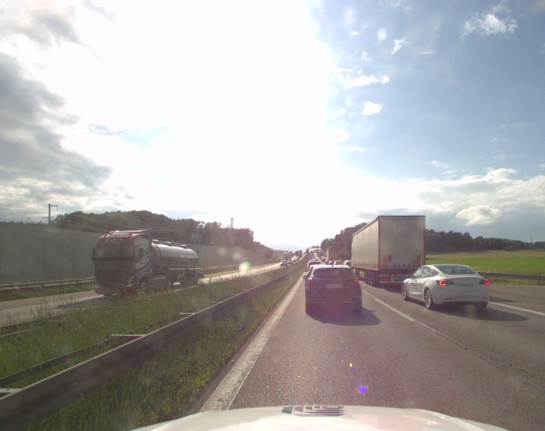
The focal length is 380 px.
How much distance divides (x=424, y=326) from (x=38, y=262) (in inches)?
1469

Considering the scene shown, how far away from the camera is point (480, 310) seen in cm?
1084

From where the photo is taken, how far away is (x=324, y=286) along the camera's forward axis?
35.4 ft

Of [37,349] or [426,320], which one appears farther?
[426,320]

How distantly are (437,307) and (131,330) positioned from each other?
1001 centimetres

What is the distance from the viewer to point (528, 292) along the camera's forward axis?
54.1 feet

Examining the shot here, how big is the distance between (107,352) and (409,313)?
29.3 ft

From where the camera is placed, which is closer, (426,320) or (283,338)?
(283,338)

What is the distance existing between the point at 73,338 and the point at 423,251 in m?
18.3

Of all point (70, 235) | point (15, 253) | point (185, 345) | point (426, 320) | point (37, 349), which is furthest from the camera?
point (70, 235)

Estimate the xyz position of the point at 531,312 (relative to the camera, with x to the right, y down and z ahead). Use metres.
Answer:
(7.40, 2.70, 9.96)

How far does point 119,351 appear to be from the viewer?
3.76 m

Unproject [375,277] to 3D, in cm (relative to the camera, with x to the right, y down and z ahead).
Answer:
(634, 367, 2232)

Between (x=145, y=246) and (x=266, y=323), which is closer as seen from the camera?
(x=266, y=323)

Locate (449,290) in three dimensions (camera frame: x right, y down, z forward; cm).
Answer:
(535, 221, 1081)

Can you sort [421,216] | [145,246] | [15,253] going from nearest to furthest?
[421,216], [145,246], [15,253]

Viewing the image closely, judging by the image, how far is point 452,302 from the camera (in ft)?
35.3

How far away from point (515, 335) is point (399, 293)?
10307 mm

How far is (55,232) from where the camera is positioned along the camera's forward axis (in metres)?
39.2

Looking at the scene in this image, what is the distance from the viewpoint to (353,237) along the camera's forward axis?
33326 millimetres

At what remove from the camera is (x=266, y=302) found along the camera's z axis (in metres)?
12.8

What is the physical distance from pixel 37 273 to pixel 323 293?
111 ft

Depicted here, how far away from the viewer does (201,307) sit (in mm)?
8118
